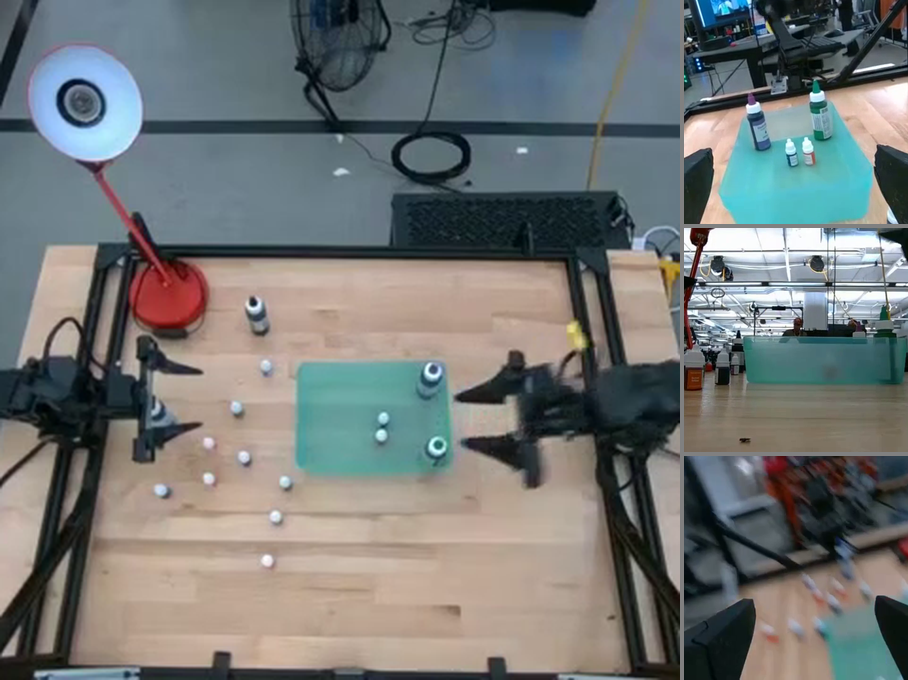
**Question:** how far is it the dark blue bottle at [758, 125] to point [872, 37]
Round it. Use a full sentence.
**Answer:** distance from the dark blue bottle at [758, 125] to point [872, 37] is roughly 45 cm

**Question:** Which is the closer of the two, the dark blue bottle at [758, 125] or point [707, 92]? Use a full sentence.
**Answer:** Measured from the camera, the closer of the dark blue bottle at [758, 125] and point [707, 92] is the dark blue bottle at [758, 125].

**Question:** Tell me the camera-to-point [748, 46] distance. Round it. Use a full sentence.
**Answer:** The distance from the camera to point [748, 46] is 113 cm.

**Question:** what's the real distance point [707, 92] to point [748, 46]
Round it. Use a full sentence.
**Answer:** The real-world distance between point [707, 92] and point [748, 46] is approximately 259 cm.

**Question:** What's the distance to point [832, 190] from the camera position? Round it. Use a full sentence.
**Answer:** Measured from the camera, point [832, 190] is 27 cm away.

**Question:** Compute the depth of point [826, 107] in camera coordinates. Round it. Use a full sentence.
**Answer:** Relative to the camera, point [826, 107] sits at a depth of 47 cm.

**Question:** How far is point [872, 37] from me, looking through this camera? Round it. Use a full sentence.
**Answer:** Point [872, 37] has a depth from the camera of 71 cm.

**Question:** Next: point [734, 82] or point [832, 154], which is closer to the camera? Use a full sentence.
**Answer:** The nearer to the camera, of point [734, 82] and point [832, 154], is point [832, 154].

